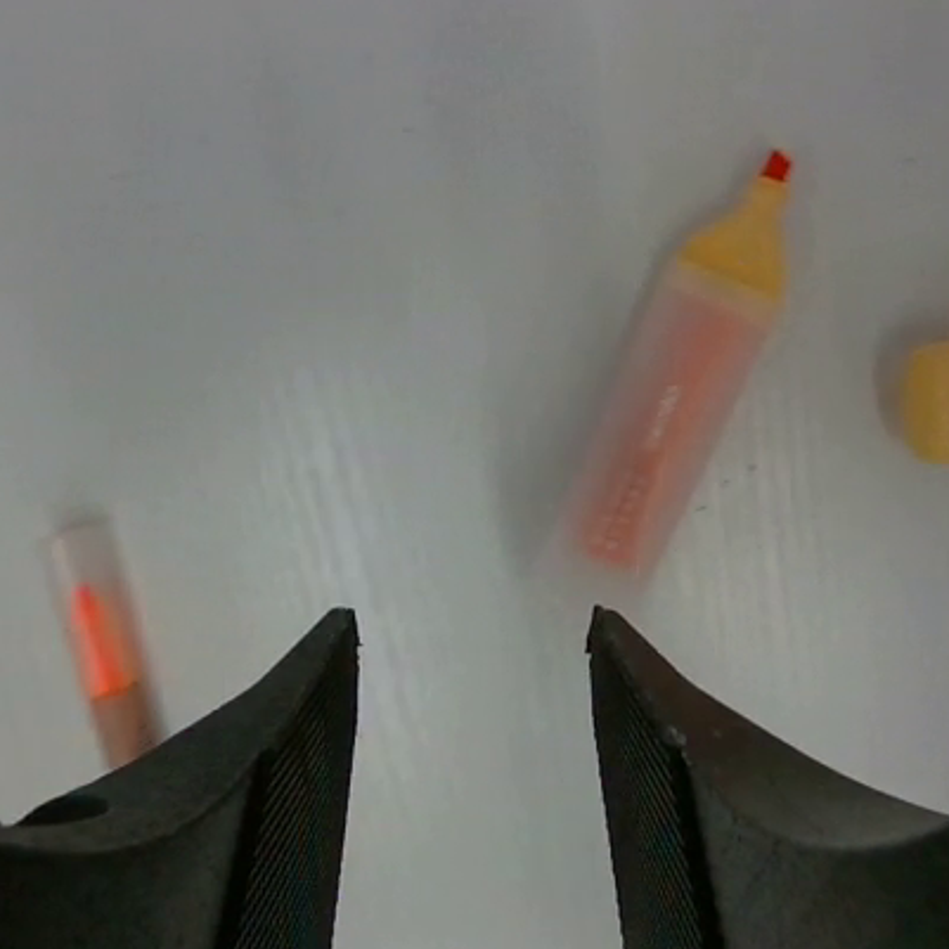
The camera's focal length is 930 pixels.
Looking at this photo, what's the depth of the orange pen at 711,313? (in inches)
Close to 7.3 inches.
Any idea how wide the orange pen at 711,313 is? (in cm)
It's about 2.4 centimetres across.
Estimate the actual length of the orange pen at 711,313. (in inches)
I'd put the orange pen at 711,313 at 3.7 inches.
